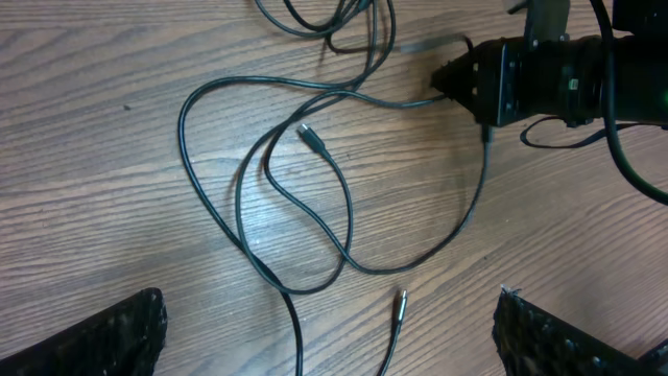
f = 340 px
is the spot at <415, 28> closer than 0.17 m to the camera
No.
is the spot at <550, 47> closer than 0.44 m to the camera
Yes.
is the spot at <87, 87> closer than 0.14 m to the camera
No.
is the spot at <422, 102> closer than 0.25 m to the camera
No.
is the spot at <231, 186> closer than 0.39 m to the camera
Yes.
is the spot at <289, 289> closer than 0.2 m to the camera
No.
